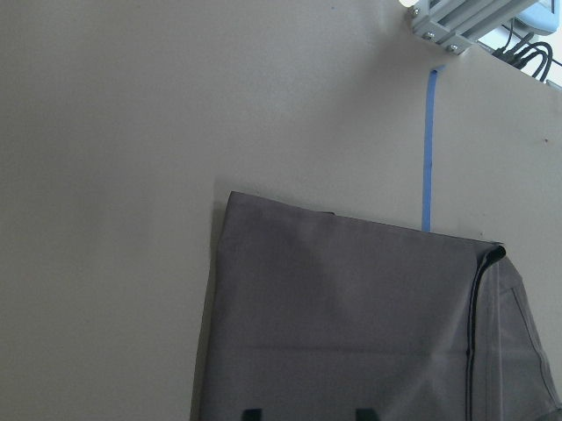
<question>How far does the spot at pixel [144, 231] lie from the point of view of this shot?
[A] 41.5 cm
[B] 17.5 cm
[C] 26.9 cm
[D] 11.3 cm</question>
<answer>C</answer>
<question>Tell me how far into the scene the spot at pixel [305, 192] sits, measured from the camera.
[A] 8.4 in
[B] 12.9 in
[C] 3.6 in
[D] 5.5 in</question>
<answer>B</answer>
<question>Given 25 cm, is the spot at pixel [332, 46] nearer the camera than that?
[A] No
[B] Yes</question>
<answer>A</answer>
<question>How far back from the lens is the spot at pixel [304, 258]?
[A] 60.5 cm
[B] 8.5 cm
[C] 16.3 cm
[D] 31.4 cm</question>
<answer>D</answer>
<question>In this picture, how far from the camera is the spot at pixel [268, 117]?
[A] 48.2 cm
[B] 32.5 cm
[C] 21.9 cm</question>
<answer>B</answer>
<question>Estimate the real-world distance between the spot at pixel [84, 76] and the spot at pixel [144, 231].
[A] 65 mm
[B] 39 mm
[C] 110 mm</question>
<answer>C</answer>
